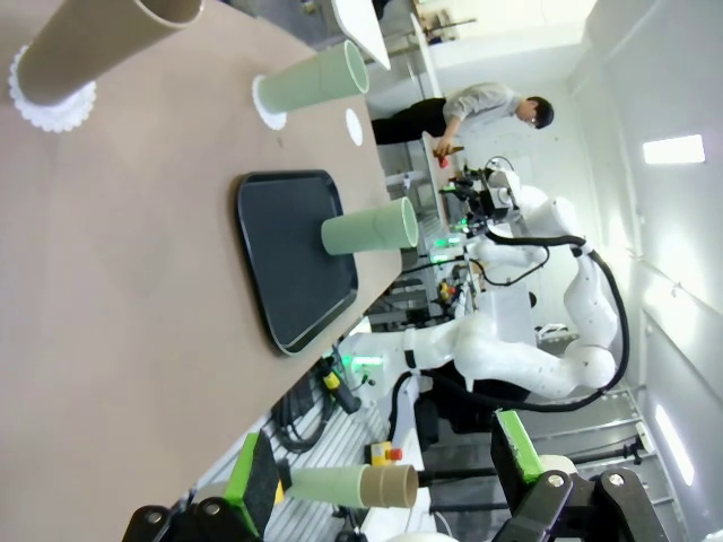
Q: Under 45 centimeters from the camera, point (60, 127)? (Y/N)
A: Y
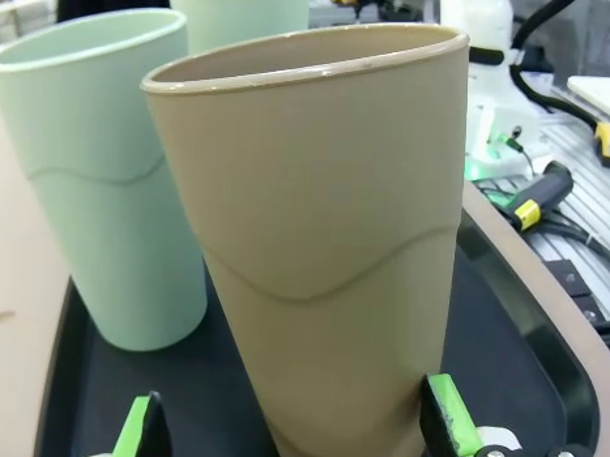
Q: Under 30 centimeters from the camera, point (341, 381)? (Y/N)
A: Y
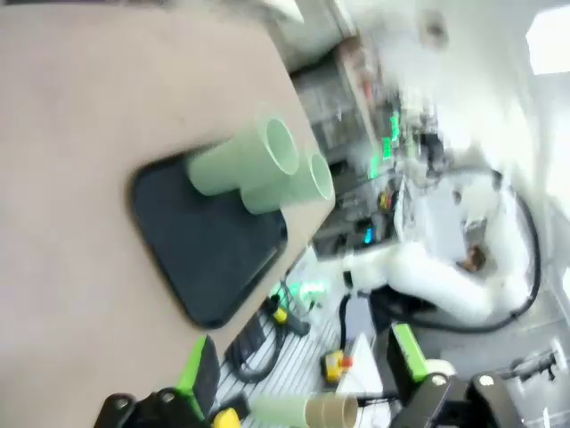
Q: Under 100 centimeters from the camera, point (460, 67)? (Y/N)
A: N
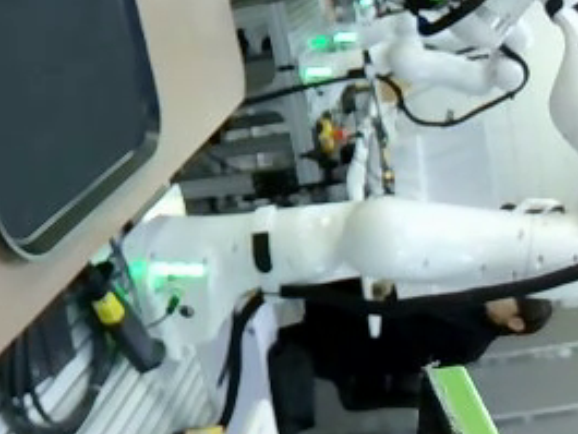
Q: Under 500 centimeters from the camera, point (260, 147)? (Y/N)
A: Y
